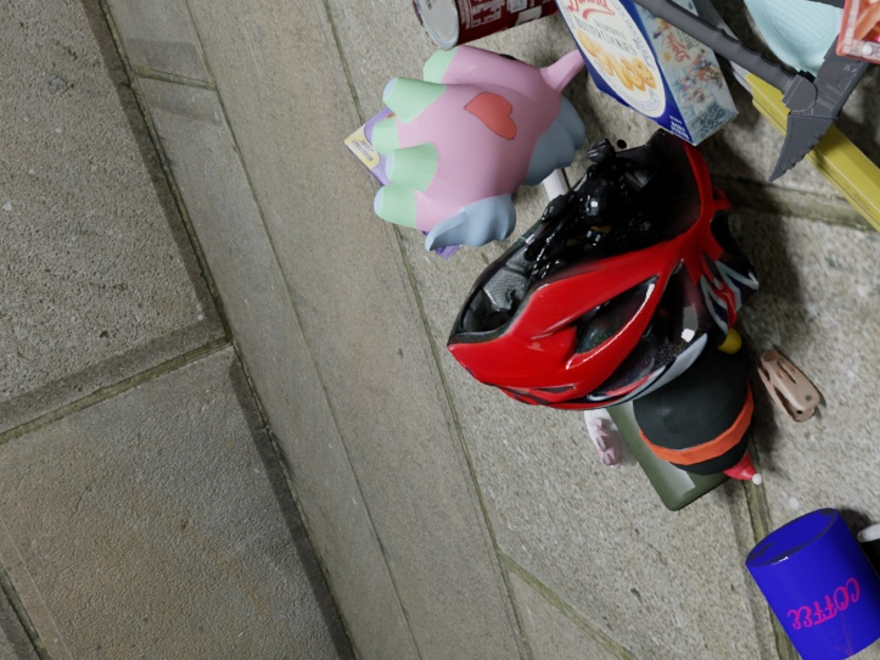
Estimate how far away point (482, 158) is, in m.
0.81
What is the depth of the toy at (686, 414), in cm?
89.0
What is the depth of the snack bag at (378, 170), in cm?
116.3
